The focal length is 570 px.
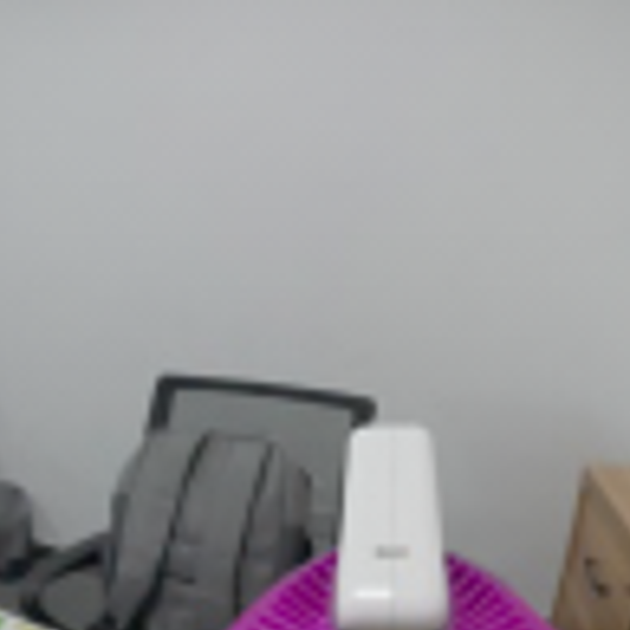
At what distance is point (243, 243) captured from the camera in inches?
58.47

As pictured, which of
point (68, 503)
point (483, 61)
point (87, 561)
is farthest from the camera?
point (68, 503)

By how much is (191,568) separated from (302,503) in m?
0.210

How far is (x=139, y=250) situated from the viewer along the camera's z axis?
153.2 cm

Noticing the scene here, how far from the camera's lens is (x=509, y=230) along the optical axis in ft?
4.533

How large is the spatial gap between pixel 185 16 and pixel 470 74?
0.831 m

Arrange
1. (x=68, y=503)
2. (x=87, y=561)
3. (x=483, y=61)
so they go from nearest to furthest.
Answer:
1. (x=87, y=561)
2. (x=483, y=61)
3. (x=68, y=503)

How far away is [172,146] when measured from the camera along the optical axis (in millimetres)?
1496

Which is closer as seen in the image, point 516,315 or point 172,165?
point 516,315

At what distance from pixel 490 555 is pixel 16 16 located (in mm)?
2306

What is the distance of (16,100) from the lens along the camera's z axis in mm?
1570

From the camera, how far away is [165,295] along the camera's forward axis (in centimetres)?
153.0

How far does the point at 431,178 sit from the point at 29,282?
48.18 inches

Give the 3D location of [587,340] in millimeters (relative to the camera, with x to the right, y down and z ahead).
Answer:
(710, 65, 1369)

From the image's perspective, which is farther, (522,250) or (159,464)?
(522,250)

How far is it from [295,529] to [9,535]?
1289 millimetres

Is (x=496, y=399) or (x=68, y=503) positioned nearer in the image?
(x=496, y=399)

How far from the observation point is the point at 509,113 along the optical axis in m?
1.355

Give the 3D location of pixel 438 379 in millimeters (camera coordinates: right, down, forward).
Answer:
(315, 167, 1434)

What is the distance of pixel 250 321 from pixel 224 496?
0.714 metres

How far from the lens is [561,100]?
4.367 ft

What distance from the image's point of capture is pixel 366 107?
4.619 ft

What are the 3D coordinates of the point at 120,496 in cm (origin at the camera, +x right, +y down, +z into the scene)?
(-32.8, 29.1, 86.3)
